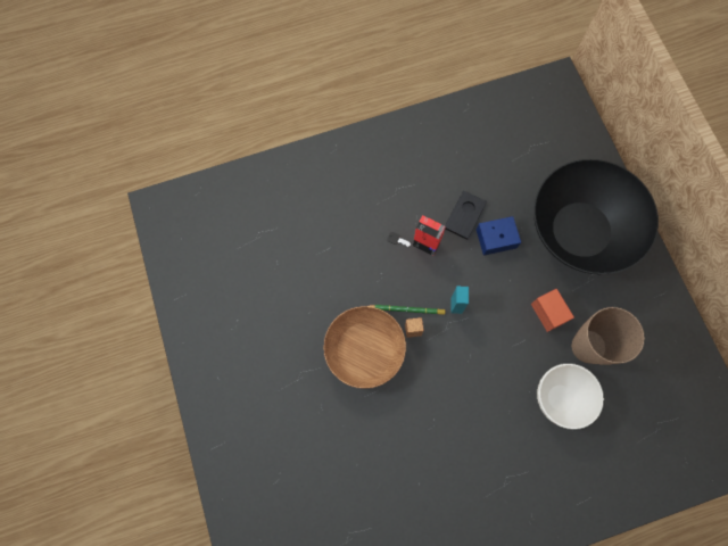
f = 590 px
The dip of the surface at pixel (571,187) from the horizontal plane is 48 deg.
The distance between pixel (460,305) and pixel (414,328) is 9cm.
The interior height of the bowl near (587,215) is 7cm.
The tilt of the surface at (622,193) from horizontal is 53 deg.
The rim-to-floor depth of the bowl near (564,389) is 5cm.
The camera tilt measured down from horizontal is 74 deg.
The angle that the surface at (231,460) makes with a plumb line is 90 deg.
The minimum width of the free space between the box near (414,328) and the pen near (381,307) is 2cm.
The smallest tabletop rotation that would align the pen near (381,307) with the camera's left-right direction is 4 deg.
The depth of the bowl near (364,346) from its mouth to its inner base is 4cm.
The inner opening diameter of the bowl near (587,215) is 21cm.
